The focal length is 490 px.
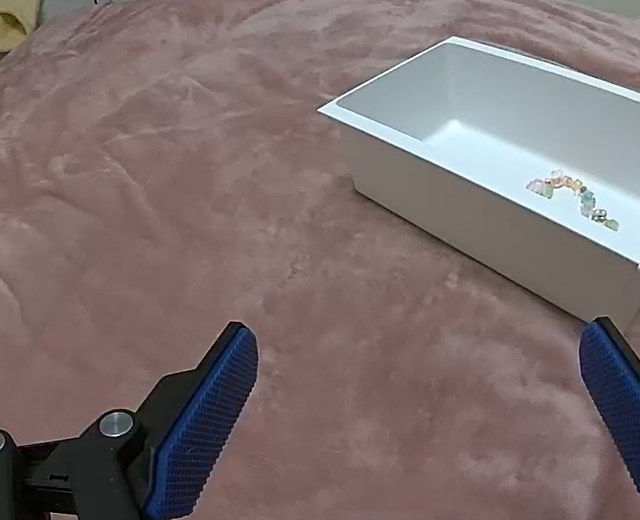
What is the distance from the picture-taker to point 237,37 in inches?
28.84

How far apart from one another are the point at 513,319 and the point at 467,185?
10.3 cm

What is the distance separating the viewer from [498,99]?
1.445 feet

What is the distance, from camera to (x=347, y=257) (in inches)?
15.97

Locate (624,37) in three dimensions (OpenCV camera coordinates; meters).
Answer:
(0.441, -0.325, 0.552)

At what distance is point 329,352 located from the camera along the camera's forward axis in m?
0.35

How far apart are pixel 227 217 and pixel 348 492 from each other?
281 mm

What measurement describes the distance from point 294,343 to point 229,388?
0.26 m

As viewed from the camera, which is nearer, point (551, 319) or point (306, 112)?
point (551, 319)

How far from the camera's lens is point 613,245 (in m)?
0.23

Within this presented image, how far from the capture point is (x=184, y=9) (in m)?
0.79

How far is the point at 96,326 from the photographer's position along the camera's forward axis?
402 millimetres

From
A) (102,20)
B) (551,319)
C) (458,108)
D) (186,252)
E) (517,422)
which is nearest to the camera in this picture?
(517,422)

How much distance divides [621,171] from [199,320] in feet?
1.29

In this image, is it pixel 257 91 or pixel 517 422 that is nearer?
pixel 517 422

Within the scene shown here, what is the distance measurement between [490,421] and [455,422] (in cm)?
2.2

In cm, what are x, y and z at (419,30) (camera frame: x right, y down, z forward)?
(14.2, -34.3, 65.4)

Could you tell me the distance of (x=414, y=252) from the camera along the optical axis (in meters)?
0.39

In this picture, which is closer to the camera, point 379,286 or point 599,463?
point 599,463

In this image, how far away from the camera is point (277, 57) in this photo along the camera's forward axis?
0.67 metres

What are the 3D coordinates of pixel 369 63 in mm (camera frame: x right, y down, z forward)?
(63, -271, 627)

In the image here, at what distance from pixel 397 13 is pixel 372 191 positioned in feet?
1.46

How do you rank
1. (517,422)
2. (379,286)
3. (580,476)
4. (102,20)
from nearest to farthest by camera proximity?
(580,476), (517,422), (379,286), (102,20)
